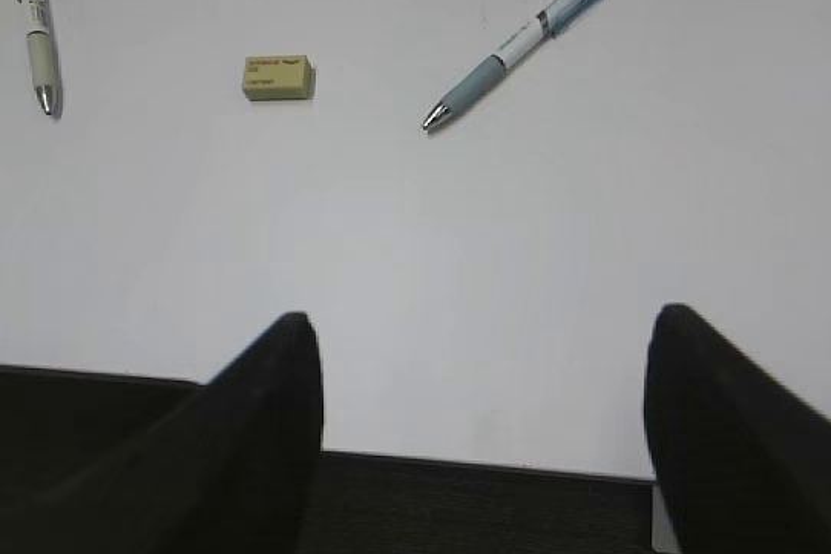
Operator: Exceeds 4.8 cm in width: the eraser at (273, 77)?
(A) No
(B) Yes
Robot: A
Operator: What length does the eraser at (273, 77) have?
(A) 3.4 cm
(B) 2.0 cm
(C) 0.7 cm
(D) 1.2 cm
Robot: A
Operator: Depth estimate for the eraser at (273, 77), please.
(A) 88.6 cm
(B) 58.5 cm
(C) 25.5 cm
(D) 38.6 cm
Robot: D
